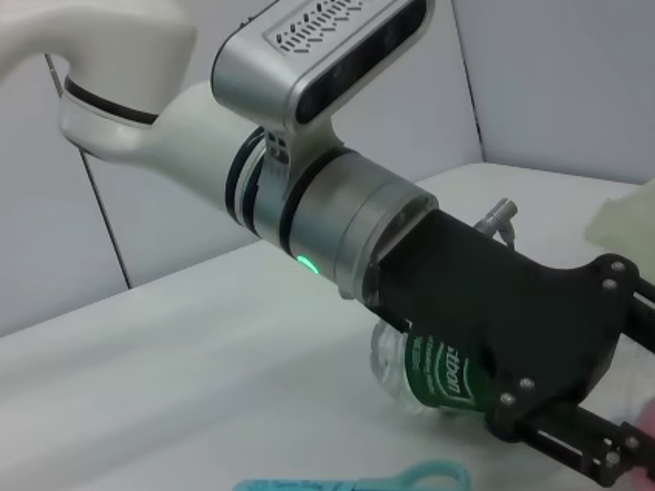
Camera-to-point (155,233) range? 91.5 cm
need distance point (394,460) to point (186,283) 43.5 cm
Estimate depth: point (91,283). 89.8 cm
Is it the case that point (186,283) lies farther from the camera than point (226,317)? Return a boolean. True
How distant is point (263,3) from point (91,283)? 31.6 cm
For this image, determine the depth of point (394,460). 47.5 cm
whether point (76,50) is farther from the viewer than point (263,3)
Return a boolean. False
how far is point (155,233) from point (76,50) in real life 46.1 cm
